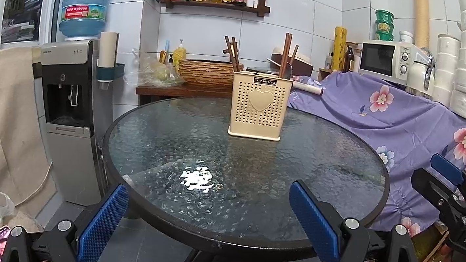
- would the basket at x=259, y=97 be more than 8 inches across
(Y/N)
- N.
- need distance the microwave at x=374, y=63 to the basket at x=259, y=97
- About 41.6 inches.
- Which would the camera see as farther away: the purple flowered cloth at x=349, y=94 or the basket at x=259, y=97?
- My answer is the purple flowered cloth.
